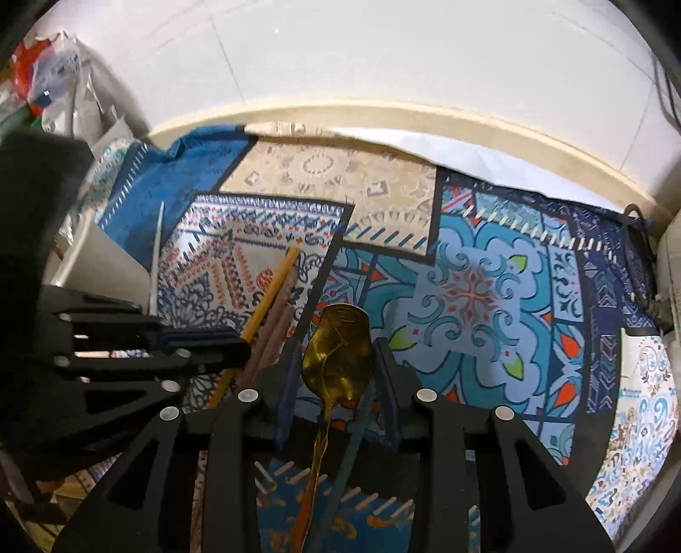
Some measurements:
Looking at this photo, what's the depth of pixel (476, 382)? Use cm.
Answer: Around 12.6cm.
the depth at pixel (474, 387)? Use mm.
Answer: Around 125mm.
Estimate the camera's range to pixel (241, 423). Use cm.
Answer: Around 6.5cm.
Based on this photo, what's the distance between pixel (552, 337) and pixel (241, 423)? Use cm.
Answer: Around 18.2cm.
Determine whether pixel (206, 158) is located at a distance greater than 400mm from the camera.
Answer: No.
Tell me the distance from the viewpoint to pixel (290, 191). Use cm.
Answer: Around 22.2cm.
